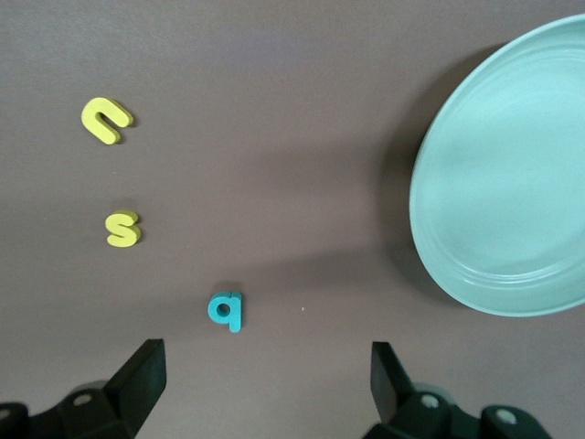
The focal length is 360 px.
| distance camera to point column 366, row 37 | 214 mm |
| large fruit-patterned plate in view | no |
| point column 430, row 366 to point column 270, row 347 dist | 142 mm |
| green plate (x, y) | column 504, row 184 |
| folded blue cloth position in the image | not found |
